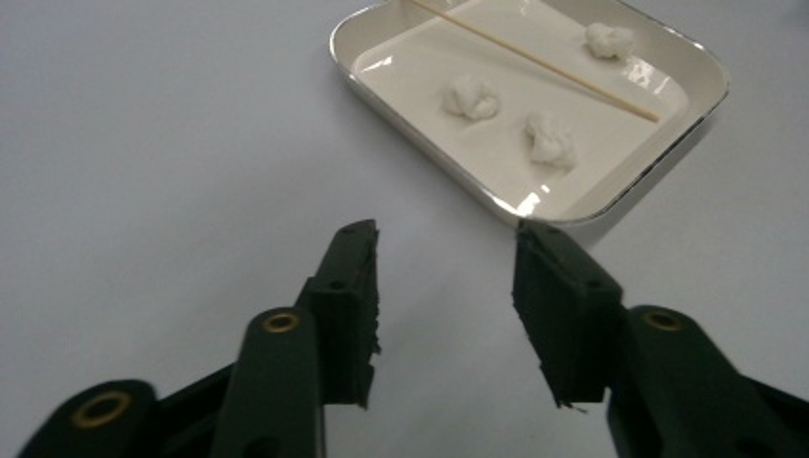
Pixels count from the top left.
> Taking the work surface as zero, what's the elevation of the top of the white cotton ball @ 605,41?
0.6 inches.
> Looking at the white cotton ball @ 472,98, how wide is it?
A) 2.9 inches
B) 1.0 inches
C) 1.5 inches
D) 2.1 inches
B
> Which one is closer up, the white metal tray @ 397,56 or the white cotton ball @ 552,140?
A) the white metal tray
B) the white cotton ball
B
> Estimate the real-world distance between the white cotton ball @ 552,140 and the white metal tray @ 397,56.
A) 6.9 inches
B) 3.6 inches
B
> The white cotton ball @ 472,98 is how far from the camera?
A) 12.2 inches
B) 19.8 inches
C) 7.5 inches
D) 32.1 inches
C
